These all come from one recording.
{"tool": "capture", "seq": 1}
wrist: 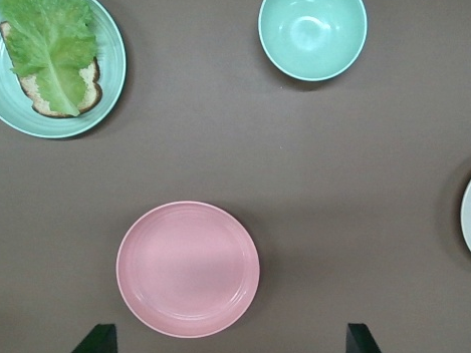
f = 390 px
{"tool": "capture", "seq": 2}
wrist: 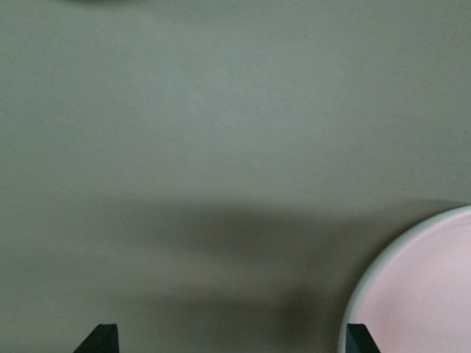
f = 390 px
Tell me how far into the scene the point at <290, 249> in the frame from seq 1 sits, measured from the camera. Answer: 55.9cm
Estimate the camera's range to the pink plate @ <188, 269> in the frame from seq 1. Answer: 56.5cm
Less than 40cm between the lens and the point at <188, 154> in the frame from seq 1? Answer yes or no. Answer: No
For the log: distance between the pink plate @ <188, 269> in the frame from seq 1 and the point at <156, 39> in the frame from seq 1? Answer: 32.3cm
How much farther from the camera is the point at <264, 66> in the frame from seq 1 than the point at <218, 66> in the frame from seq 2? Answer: 27.6cm
